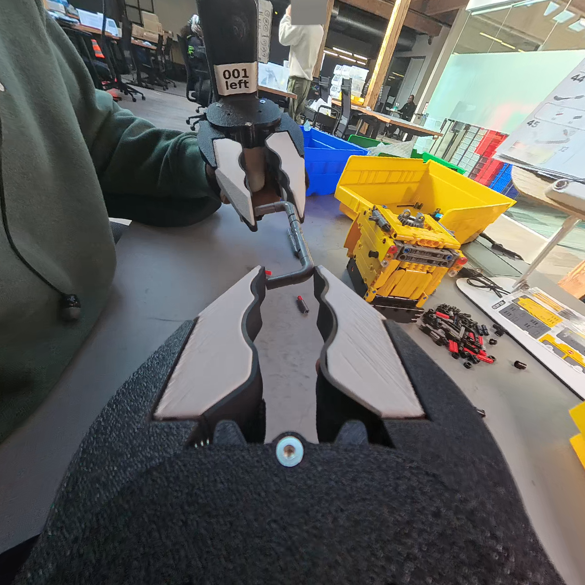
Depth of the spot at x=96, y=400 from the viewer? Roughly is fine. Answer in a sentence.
I'd estimate 17 centimeters.

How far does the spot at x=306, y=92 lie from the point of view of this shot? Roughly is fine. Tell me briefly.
Around 255 centimeters.

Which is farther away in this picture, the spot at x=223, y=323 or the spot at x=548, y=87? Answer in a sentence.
That's the spot at x=548, y=87.

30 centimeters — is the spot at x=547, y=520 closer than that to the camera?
yes

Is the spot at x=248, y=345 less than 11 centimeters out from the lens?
yes

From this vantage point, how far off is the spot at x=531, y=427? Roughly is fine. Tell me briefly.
Close to 23 centimeters.

